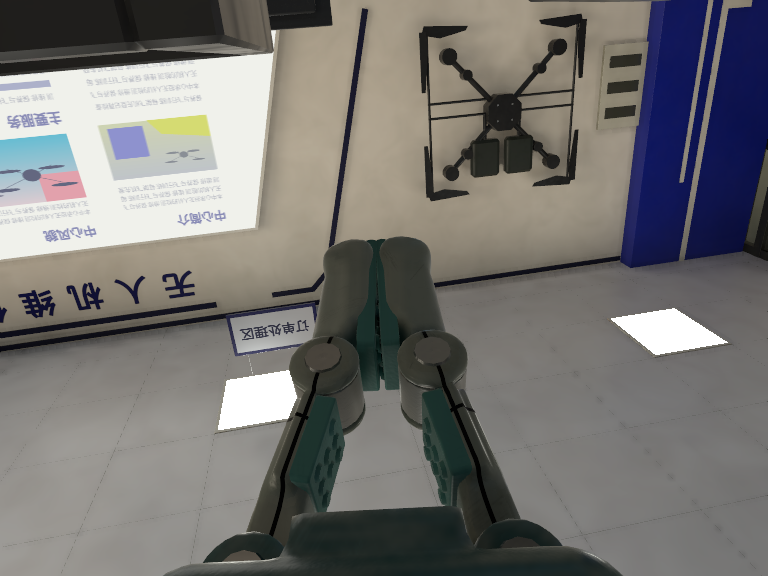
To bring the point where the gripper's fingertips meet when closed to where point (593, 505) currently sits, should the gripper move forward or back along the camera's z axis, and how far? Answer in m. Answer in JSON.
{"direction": "forward", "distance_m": 2.360}

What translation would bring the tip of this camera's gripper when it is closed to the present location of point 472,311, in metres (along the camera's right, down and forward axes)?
(0.745, 0.197, 4.243)

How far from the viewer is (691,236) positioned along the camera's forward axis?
487.7cm

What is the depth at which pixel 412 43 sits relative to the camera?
3945 mm

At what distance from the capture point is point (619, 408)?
3.10 meters

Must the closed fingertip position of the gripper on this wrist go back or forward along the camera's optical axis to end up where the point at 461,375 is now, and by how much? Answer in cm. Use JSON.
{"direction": "back", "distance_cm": 2.8}

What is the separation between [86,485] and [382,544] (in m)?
3.42

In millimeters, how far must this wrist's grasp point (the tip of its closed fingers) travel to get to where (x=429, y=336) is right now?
27

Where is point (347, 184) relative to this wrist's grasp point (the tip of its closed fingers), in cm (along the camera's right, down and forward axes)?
(-30.1, -85.7, 417.0)

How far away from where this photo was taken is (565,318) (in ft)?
13.56

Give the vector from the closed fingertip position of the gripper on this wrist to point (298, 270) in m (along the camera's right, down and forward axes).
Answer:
(-0.743, -0.153, 4.397)

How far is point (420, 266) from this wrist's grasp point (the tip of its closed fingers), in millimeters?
12

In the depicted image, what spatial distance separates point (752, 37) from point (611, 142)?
1297mm

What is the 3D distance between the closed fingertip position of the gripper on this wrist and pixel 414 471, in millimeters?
2829

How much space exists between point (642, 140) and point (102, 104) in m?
4.30

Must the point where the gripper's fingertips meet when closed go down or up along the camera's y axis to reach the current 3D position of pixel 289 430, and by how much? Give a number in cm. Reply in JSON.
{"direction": "down", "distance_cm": 2.2}

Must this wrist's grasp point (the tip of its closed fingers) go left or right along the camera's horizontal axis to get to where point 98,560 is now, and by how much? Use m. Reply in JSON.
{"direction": "left", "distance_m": 1.329}

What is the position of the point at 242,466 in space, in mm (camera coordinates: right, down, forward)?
(-792, 999, 2905)

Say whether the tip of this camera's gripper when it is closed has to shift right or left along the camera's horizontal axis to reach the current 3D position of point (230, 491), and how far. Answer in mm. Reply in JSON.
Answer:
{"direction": "left", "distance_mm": 810}

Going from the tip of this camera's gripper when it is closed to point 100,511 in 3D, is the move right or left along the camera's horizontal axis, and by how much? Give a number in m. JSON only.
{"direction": "left", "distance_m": 1.467}
